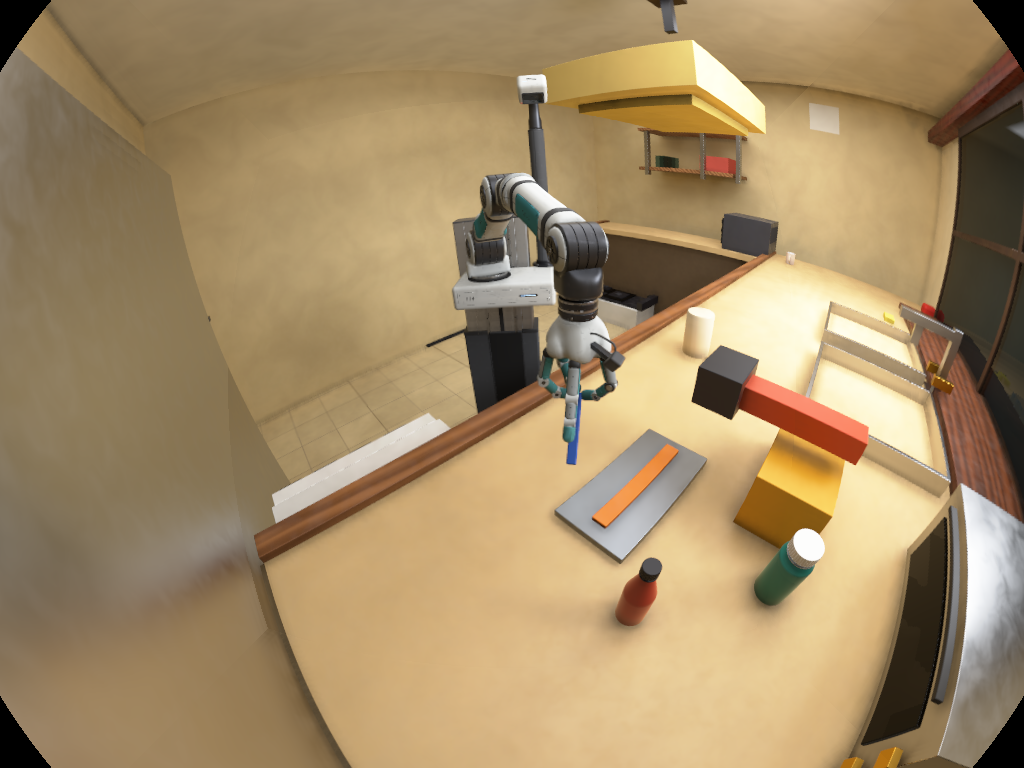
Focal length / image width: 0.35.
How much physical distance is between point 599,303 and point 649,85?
9.160 feet

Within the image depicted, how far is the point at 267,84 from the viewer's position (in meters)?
1.52

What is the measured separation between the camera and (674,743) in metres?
0.27

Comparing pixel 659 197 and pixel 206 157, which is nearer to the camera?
pixel 206 157

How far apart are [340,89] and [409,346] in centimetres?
243.5

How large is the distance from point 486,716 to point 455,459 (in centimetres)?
54.0

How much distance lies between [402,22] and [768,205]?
11.241 feet

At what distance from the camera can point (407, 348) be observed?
10.974 ft

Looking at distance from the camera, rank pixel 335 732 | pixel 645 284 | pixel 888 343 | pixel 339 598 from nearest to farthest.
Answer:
pixel 335 732 < pixel 339 598 < pixel 888 343 < pixel 645 284

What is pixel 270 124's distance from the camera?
1.75 m

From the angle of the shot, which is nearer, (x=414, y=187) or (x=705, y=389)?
(x=705, y=389)

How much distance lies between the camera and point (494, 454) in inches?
31.44

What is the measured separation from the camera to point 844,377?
2.915ft

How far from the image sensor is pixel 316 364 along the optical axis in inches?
109.72

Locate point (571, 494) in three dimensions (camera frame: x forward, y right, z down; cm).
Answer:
(68.2, 11.7, 21.7)

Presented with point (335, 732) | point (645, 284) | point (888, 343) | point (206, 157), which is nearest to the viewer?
point (335, 732)

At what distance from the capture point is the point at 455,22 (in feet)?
4.59

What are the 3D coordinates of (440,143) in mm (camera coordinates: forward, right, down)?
(2700, -640, -2154)

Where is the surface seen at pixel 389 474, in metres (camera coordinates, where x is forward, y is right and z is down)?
(0.738, -0.266, 0.196)

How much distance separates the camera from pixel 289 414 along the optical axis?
266.2 centimetres

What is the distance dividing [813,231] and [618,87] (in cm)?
290.7

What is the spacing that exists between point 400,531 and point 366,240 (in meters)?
2.71

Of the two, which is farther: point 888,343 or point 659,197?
point 659,197
